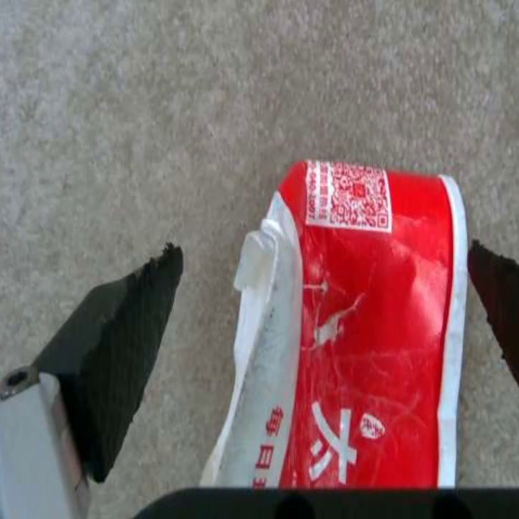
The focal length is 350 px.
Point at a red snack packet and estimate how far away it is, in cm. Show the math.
Pixel: (352, 272)
Opposite edges: (238, 321), (462, 335)
Span in the image = √((462 - 238)² + (335 - 321)²) = 224 px
Physical span ≈ 9.7 cm
Depth = focal length × physical span / span in the image = 350 × 9.7 / 224 = 15.2 cm
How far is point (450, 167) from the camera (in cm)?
17.1
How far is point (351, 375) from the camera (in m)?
0.143
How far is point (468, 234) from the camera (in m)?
0.165
